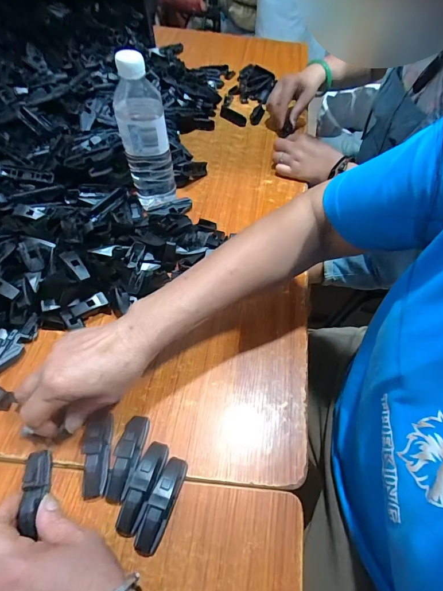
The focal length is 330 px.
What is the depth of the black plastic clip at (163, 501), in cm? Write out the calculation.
Opposite edges: (177, 458), (140, 555)
Physical size: about 9.5 cm
Size in the image = sqrt((177 - 140)^2 + (555 - 458)^2) = 104 px
Depth = focal length * physical size / size in the image = 330 * 9.5 / 104 = 30.1 cm
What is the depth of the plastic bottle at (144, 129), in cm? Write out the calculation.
Opposite edges: (124, 49), (162, 205)
Physical size: about 23.0 cm
Size in the image = sqrt((162 - 124)^2 + (205 - 49)^2) = 161 px
Depth = focal length * physical size / size in the image = 330 * 23.0 / 161 = 47.1 cm
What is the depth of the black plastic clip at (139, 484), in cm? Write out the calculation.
Opposite edges: (160, 443), (119, 534)
Physical size: about 9.2 cm
Size in the image = sqrt((160 - 119)^2 + (534 - 443)^2) = 100 px
Depth = focal length * physical size / size in the image = 330 * 9.2 / 100 = 30.4 cm
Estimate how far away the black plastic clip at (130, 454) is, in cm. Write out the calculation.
Opposite edges: (141, 416), (109, 502)
Physical size: about 9.0 cm
Size in the image = sqrt((141 - 109)^2 + (502 - 416)^2) = 92 px
Depth = focal length * physical size / size in the image = 330 * 9.0 / 92 = 32.3 cm
